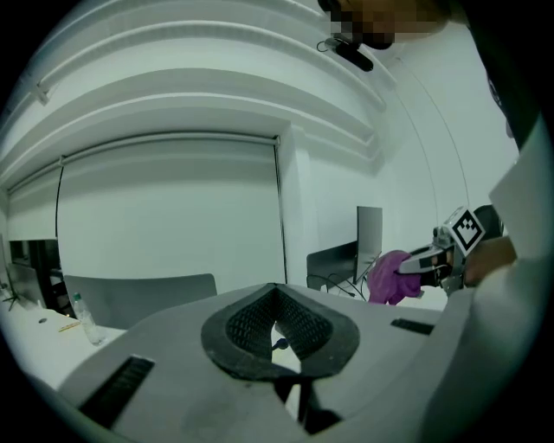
**Question:** Taking 0.5 m as the threshold, is the cloth at column 391, row 275 beyond it from the camera? Answer in JSON.
**Answer:** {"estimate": false}

**Question:** What's the camera's distance to the spot at pixel column 262, row 215, in metres? Answer in JSON.
**Answer:** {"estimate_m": 0.820}

**Question:** What's the depth to the spot at pixel column 293, row 236, in metres? Answer in JSON.
**Answer:** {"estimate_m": 0.771}

**Question:** Is the spot at pixel column 286, row 113 more distant from the camera than 1.3 m? Answer in JSON.
**Answer:** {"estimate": false}

**Question:** what depth is the spot at pixel column 220, row 156 at
Give it in metres. Answer in JSON.
**Answer:** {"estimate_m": 0.725}

